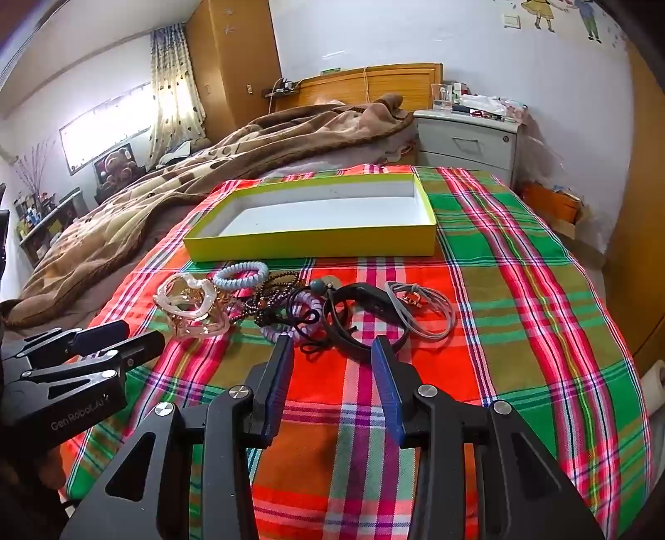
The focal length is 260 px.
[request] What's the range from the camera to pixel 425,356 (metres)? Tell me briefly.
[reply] Its depth is about 0.156 metres.
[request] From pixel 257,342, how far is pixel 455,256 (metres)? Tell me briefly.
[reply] About 0.195 metres.
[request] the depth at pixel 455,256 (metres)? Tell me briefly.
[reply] 0.228 metres.
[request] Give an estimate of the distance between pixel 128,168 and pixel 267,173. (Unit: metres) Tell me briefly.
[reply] That's roughly 1.944 metres.
